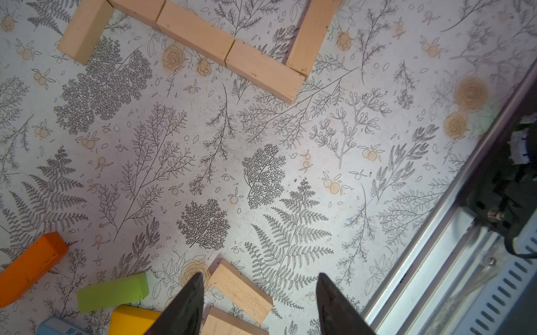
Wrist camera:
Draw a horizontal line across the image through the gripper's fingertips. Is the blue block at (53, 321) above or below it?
Below

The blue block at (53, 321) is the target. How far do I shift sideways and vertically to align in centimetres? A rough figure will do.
24 centimeters left / 15 centimeters down

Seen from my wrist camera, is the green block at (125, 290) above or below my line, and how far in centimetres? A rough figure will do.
12 centimeters down

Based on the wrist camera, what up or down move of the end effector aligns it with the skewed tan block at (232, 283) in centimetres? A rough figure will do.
11 centimeters down

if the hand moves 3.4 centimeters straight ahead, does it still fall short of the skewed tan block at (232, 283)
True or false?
True

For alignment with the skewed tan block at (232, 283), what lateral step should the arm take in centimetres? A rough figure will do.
3 centimeters left

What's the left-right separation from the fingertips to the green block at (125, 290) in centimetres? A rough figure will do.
15 centimeters left

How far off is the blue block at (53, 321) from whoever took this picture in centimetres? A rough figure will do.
22 centimeters

